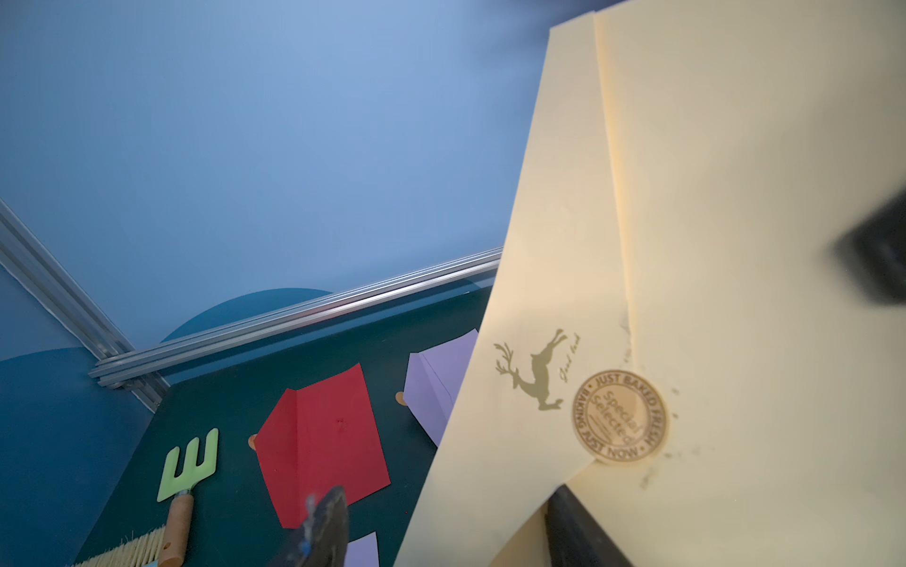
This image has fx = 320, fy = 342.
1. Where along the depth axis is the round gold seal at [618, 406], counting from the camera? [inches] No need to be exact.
4
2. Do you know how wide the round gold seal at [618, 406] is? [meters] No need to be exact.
0.03
